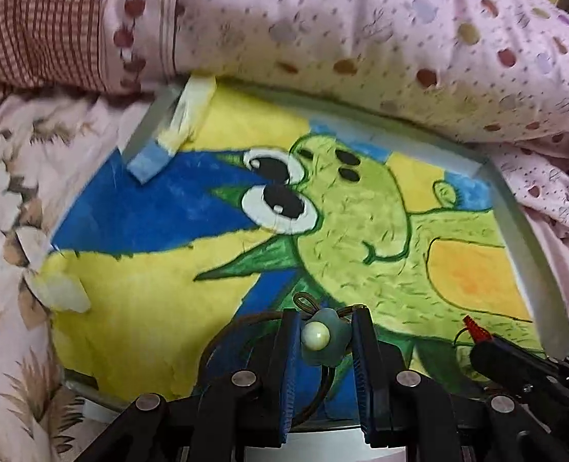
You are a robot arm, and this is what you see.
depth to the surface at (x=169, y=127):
221 millimetres
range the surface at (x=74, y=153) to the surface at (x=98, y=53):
82 millimetres
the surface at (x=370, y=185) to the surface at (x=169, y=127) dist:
171 millimetres
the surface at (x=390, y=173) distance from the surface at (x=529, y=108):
151 millimetres
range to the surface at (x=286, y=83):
240 millimetres
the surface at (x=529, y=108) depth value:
203 millimetres
